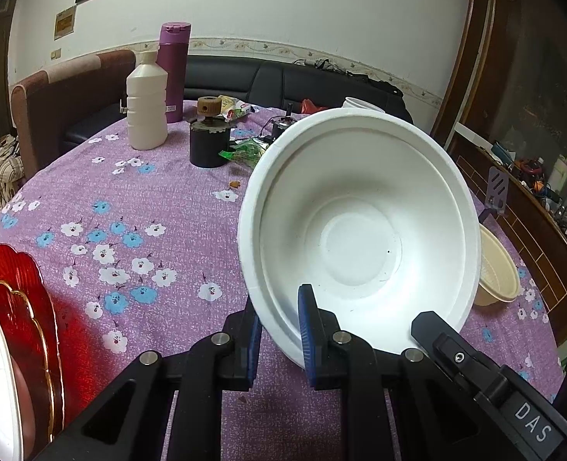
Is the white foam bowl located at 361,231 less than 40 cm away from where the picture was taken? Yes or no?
Yes.
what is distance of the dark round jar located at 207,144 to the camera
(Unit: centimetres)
29.0 cm.
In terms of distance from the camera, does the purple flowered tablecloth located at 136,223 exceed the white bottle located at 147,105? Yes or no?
No.
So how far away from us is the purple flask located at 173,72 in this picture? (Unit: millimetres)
355 mm.
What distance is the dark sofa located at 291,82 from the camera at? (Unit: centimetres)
120.9 cm.
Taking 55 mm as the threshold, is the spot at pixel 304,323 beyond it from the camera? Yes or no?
Yes.
